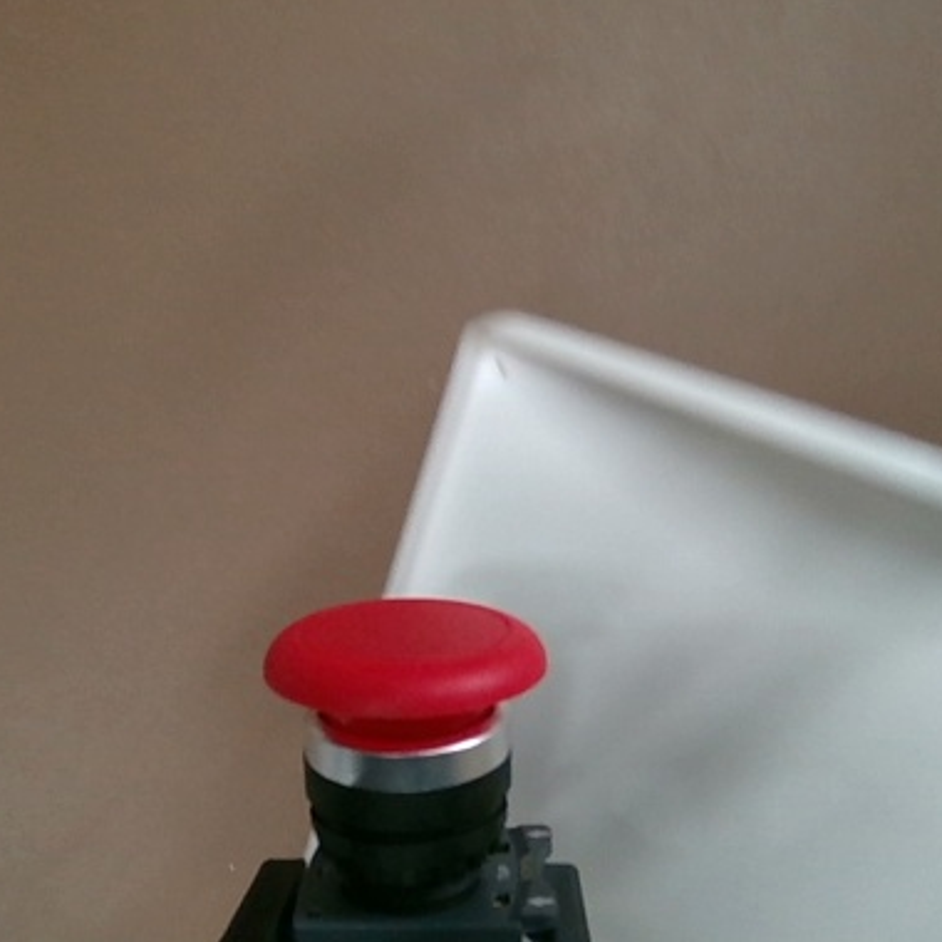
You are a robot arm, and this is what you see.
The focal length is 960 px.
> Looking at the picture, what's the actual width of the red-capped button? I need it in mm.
About 37 mm
